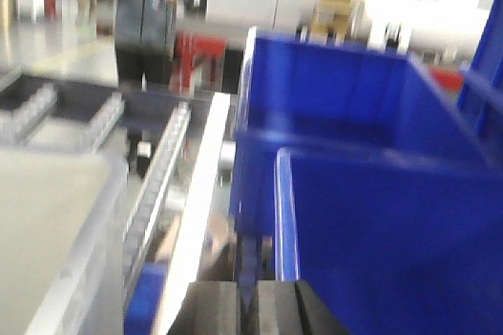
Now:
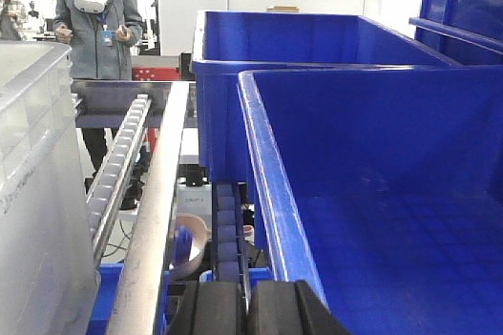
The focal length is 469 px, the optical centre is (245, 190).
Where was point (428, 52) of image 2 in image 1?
[465, 135]
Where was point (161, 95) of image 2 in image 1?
[201, 109]
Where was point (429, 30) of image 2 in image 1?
[476, 92]
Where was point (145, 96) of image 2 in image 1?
[186, 108]
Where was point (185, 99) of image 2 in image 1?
[224, 121]
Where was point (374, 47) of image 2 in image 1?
[417, 100]
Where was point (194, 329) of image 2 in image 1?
on the gripper
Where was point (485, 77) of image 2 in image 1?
out of view
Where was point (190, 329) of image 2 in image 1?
on the gripper
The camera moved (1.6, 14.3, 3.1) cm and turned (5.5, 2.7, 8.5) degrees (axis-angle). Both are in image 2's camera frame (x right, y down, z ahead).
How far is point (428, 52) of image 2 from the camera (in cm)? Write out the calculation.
Same point in image 1: (465, 135)
Lens distortion: small
Without the rotation = (465, 135) rotated by (-5.5, -2.7, -8.5) degrees = (430, 151)
Disparity in y = 151 - 52 = 99 px
Pixels from centre = 151 - 190 = -39 px
Depth = (focal length * move down - pixels from centre * move ahead) / disparity = (469 * 14.3 - (-39) * 3.1) / 99 = (6706.7 - (-120.9)) / 99 = 6827.6 / 99 = 69.0 cm
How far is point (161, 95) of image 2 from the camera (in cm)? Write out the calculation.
Same point in image 1: (201, 109)
Lens distortion: small
Without the rotation = (201, 109) rotated by (-5.5, -2.7, -8.5) degrees = (171, 163)
Disparity in y = 163 - 95 = 68 px
Pixels from centre = 163 - 190 = -27 px
Depth = (focal length * move down - pixels from centre * move ahead) / disparity = (469 * 14.3 - (-27) * 3.1) / 68 = (6706.7 - (-83.7)) / 68 = 6790.4 / 68 = 99.9 cm
